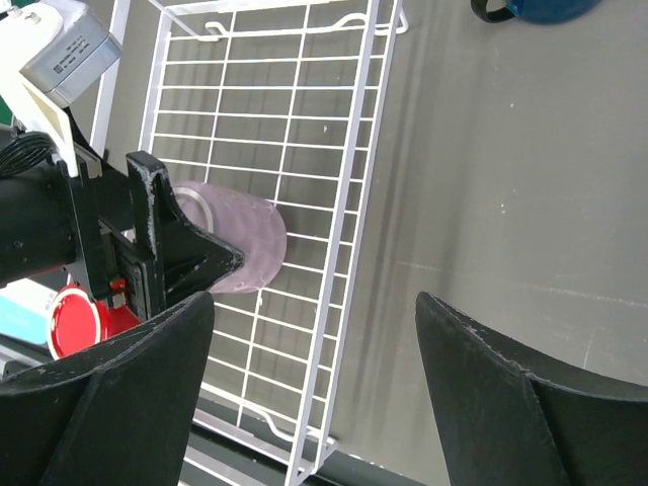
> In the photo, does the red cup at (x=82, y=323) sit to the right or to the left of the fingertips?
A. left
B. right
A
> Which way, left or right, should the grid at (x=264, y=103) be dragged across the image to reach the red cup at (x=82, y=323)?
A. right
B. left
B
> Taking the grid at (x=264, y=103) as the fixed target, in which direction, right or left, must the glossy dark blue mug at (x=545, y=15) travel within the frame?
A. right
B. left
B
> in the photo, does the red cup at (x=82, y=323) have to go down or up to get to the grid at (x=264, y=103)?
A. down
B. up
B
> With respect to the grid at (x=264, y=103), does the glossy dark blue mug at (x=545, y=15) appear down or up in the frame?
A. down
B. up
B
